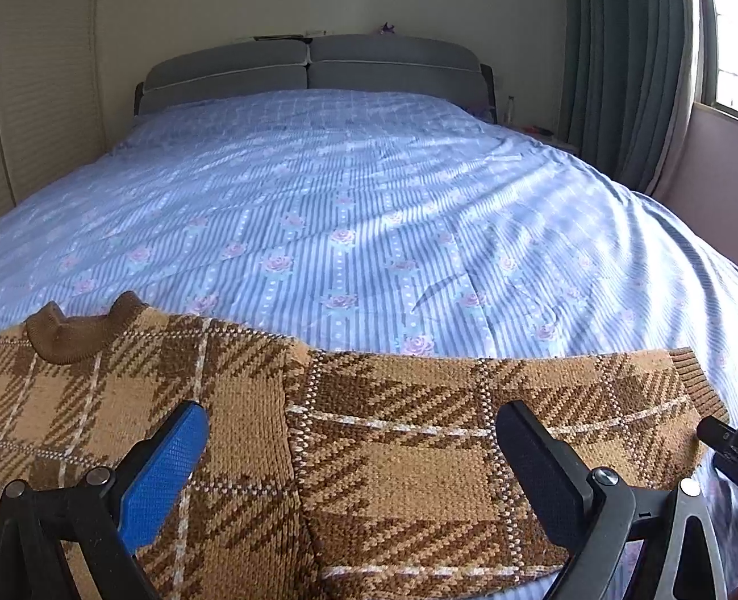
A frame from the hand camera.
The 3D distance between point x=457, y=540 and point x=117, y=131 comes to 2.45 meters.
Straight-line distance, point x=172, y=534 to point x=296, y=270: 0.21 meters.
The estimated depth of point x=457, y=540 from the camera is 0.13 meters.
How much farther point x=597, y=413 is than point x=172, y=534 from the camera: 0.07 meters.
